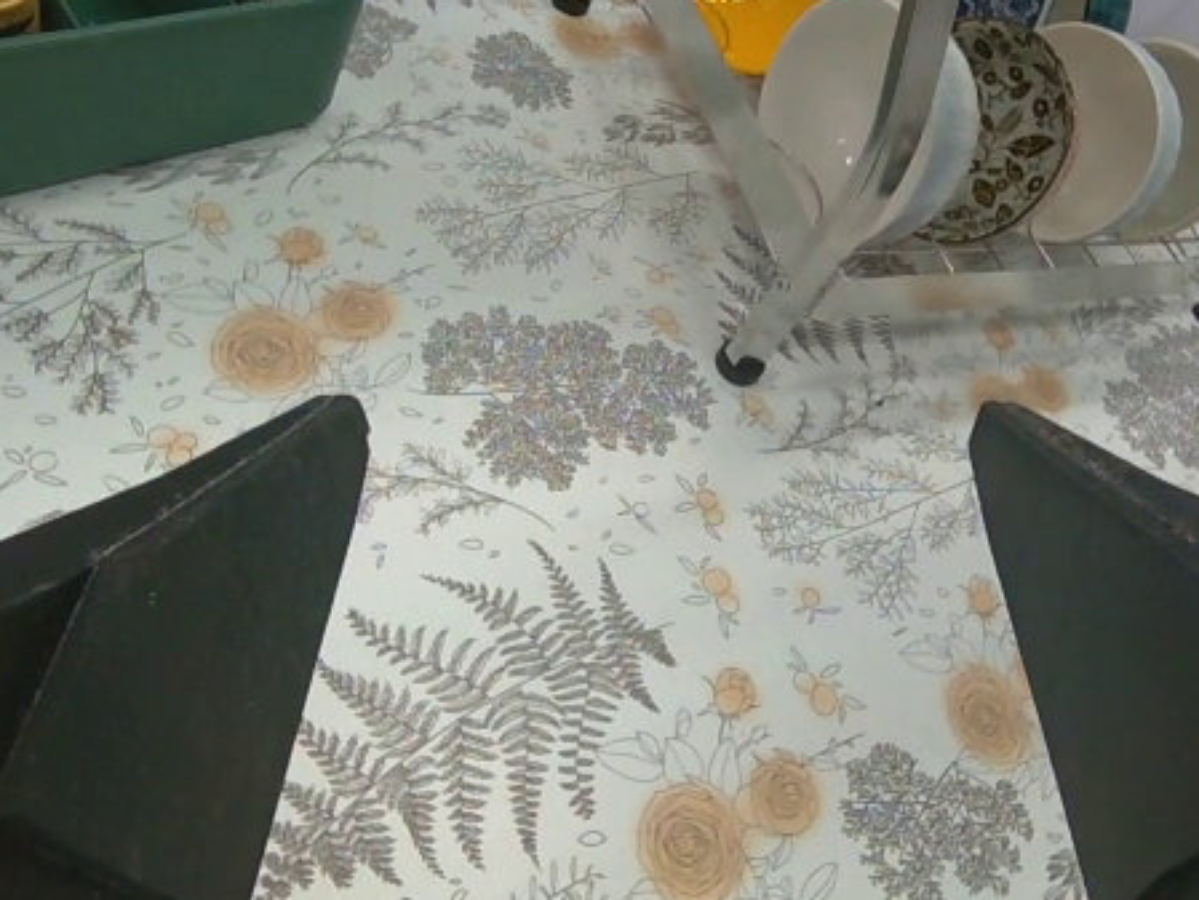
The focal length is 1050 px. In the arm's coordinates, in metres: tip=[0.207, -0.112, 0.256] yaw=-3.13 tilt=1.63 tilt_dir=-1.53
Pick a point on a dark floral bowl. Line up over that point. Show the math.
Dark floral bowl: at (1010, 124)
Going straight down, the gripper lands at: (348, 860)
Offset right in the image ~ 0.220 m
Offset up in the image ~ 0.312 m
Image right, in the arm's axes = (cos(yaw), sin(yaw)) = (cos(-3.13), sin(-3.13)) = (-1.000, -0.012)
Image up, in the arm's axes = (-sin(yaw), cos(yaw)) = (0.012, -1.000)
Move = offset right * image right + offset up * image up = 0.220 * (-1.000, -0.012) + 0.312 * (0.012, -1.000) = (-0.216, -0.315) m
Target = tip + move = (0.207, -0.112) + (-0.216, -0.315) = (-0.009, -0.427) m
Distance to move = sqrt((-0.216)**2 + (-0.315)**2) = 0.382 m
Lined up to begin with (within 0.02 m)? 0.382 >= 0.02, so no
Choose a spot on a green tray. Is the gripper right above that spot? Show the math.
Green tray: at (84, 102)
Going straight down, the gripper lands at: (348, 860)
Offset right in the image ~ -0.155 m
Offset up in the image ~ 0.221 m
Image right, in the arm's axes = (cos(yaw), sin(yaw)) = (cos(-3.13), sin(-3.13)) = (-1.000, -0.012)
Image up, in the arm's axes = (-sin(yaw), cos(yaw)) = (0.012, -1.000)
Move = offset right * image right + offset up * image up = -0.155 * (-1.000, -0.012) + 0.221 * (0.012, -1.000) = (0.158, -0.219) m
Target = tip + move = (0.207, -0.112) + (0.158, -0.219) = (0.365, -0.331) m
Distance to move = sqrt(0.158**2 + (-0.219)**2) = 0.270 m
Lined up (within 0.02 m)? 0.270 >= 0.02, so no
